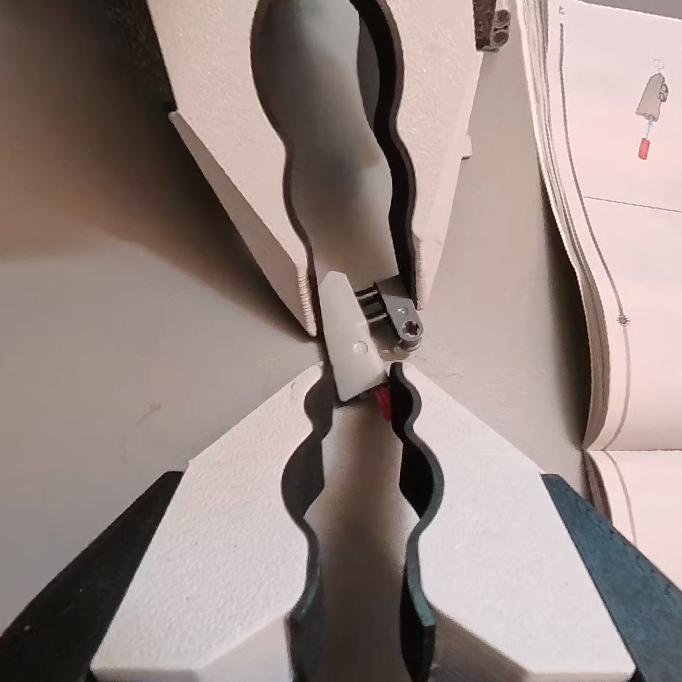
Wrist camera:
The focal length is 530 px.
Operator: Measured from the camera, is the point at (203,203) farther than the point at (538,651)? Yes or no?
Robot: Yes
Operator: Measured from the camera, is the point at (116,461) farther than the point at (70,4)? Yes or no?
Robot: No
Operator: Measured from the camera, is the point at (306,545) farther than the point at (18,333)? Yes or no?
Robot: No
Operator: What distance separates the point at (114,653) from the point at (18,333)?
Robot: About 113 mm
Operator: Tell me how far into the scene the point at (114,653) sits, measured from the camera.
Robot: About 61 mm
